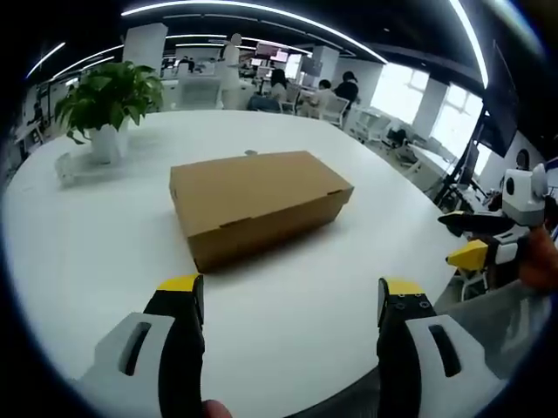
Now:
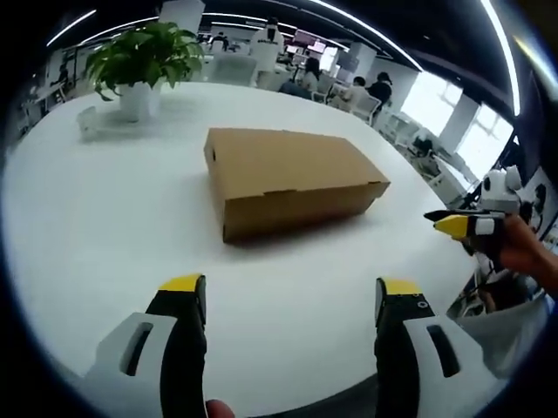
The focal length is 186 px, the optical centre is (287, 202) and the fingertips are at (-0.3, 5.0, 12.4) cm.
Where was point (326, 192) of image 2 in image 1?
[284, 212]
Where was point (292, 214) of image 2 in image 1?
[256, 238]
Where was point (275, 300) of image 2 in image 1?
[252, 319]
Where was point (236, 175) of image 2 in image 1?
[196, 212]
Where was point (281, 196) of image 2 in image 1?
[239, 225]
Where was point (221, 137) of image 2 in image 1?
[182, 174]
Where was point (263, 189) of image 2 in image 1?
[221, 221]
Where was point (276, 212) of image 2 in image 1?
[239, 238]
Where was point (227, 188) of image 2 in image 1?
[188, 226]
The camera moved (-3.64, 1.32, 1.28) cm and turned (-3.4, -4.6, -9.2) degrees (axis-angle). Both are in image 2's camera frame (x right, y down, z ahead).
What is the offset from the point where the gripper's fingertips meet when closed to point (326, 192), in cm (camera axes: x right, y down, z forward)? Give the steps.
Match in image 1: (284, 212)
Lens distortion: small
Corrected for the turn = (284, 212) rotated by (3.4, 4.6, 9.2) degrees = (298, 202)
Shift in x = 298 - 326 = -28 px
Pixels from centre = 298 - 287 = 11 px
Depth = (focal length * move right - pixels from centre * move ahead) / shift = (186 * (-3.64) - 11 * 1.28) / (-28) = (-677.04 - 14.08) / (-28) = -691.12 / (-28) = 24.7 cm
Right of the camera = (x - centre x) * depth / focal length = (326 - 287) * 24.7 / 186 = 5.2 cm
Down from the camera = (y - centre y) * depth / focal length = (192 - 202) * 24.7 / 186 = -1.3 cm
From the fingertips = (right, down, depth) - fingertips = (5.2, -1.3, 24.7) - (-0.3, 5.0, 12.4) = (5.5, -6.3, 12.3) cm
If I closed now, would that point be between the fingertips? no
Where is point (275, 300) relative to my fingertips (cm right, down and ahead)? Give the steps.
Match in image 1: (252, 319)
Lens distortion: too large to triangulate
Estimated depth ~ 20.0 cm
Right of the camera ~ -1.5 cm
Down from the camera ~ 11.7 cm
From the fingertips = (right, down, depth) - fingertips = (-1.5, 11.7, 20.0) - (-0.3, 5.0, 12.4) = (-1.2, 6.7, 7.6) cm
If I closed now, would that point be between the fingertips? no
